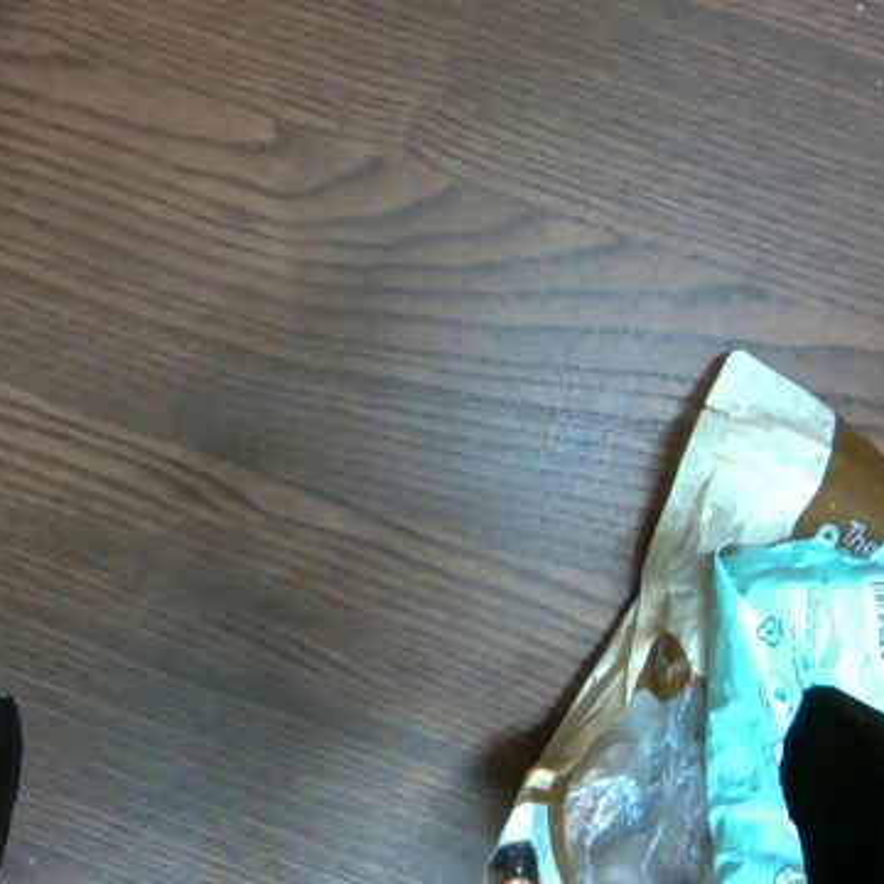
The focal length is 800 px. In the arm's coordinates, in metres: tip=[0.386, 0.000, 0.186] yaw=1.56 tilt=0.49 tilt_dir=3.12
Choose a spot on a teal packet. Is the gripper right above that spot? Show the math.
Teal packet: at (821, 617)
Going straight down, the gripper lands at: (380, 555)
Gap right in the image ~ 0.132 m
Gap up in the image ~ -0.013 m
Image right, in the arm's axes = (cos(yaw), sin(yaw)) = (cos(1.56), sin(1.56)) = (0.011, 1.000)
Image up, in the arm's axes = (-sin(yaw), cos(yaw)) = (-1.000, 0.011)
Move = gap right * image right + gap up * image up = 0.132 * (0.011, 1.000) + (-0.013) * (-1.000, 0.011) = (0.014, 0.132) m
New position = tip + move = (0.386, 0.000) + (0.014, 0.132) = (0.400, 0.132) m
Distance to move = sqrt(0.014**2 + 0.132**2) = 0.133 m
Lined up (within 0.02 m)? 0.133 >= 0.02, so no
